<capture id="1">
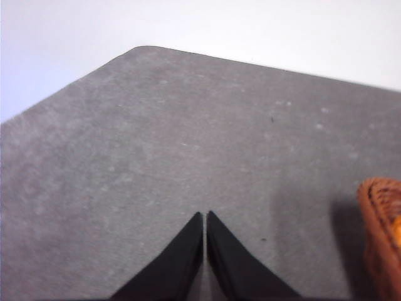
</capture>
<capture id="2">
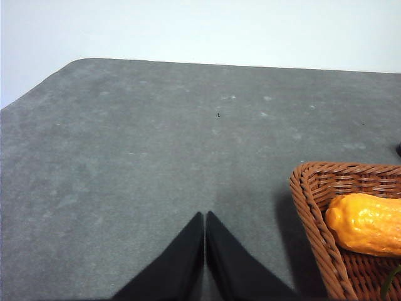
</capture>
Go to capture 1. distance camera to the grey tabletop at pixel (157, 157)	0.35 metres.
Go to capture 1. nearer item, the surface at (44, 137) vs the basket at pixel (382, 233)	The basket at pixel (382, 233).
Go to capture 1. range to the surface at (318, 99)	0.58 metres.
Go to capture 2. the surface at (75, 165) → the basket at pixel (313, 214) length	0.28 metres.
